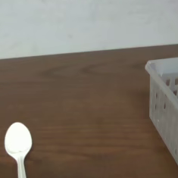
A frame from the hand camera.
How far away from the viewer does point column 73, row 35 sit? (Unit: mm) It's 591 mm away.
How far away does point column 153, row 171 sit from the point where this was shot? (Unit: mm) Roughly 301 mm.
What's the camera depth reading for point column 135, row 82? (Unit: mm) It's 483 mm away.
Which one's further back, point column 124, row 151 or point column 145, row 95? Point column 145, row 95 is the farther one.
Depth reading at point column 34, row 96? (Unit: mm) Somewhere near 447 mm.
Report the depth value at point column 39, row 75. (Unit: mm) Its depth is about 517 mm.
